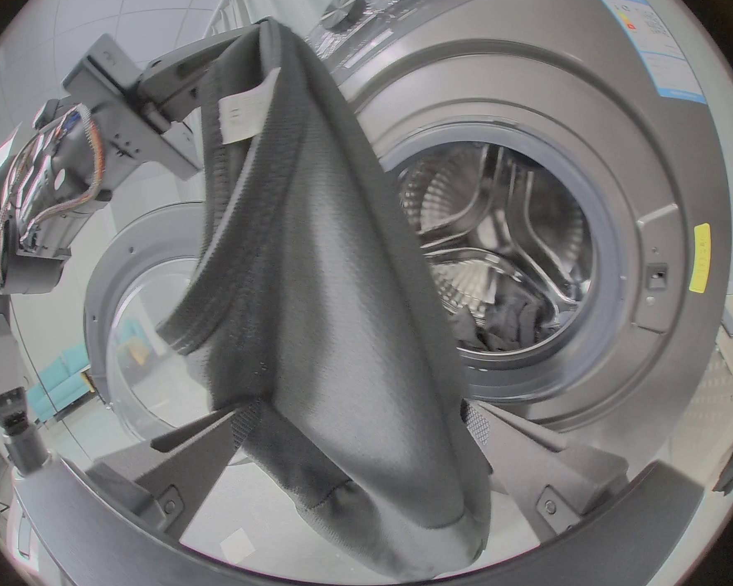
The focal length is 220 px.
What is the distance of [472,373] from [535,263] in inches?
10.77

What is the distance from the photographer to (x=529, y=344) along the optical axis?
0.37 m

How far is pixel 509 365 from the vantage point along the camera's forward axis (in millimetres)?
268

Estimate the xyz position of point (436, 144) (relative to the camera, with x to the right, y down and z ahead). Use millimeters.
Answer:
(64, -134, 167)

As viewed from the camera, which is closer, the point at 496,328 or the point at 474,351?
the point at 474,351

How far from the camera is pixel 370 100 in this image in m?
0.18

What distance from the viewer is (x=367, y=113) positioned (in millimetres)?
193

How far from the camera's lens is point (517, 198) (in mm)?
347

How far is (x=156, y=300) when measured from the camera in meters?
0.22

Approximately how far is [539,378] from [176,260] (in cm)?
47.9

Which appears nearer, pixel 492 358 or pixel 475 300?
pixel 492 358

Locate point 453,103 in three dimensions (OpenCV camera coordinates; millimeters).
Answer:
(78, -165, 144)

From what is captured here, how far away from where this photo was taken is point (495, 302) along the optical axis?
19.84 inches

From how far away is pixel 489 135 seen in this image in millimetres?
137

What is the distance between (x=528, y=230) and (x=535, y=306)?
16.9 cm

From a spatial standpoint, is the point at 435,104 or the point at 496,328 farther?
the point at 496,328

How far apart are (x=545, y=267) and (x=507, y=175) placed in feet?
0.65
